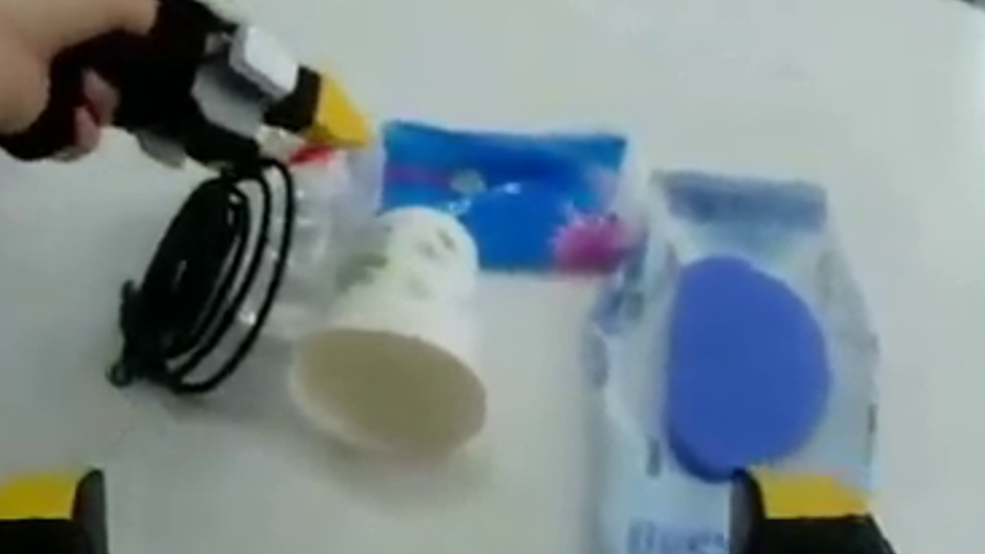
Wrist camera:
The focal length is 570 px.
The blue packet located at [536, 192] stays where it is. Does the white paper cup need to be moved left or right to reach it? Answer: right
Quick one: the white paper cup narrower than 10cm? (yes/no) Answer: yes
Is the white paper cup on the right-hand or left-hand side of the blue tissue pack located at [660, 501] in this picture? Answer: left
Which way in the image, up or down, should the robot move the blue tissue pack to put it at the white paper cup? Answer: up
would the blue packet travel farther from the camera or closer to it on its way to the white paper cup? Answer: closer
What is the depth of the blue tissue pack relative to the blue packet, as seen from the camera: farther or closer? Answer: closer
